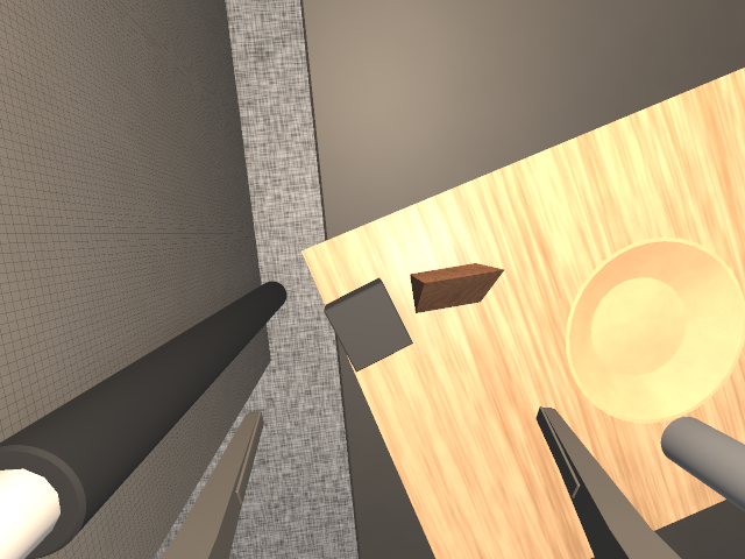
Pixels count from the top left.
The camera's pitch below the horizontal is 82°.
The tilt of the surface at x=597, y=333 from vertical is 89°.
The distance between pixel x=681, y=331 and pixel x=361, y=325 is 0.26 metres.
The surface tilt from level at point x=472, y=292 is 60°.
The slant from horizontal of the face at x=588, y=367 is 33°.
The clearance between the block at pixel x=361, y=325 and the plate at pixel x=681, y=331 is 0.11 metres.
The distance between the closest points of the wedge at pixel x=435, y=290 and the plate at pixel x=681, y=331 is 0.06 metres.
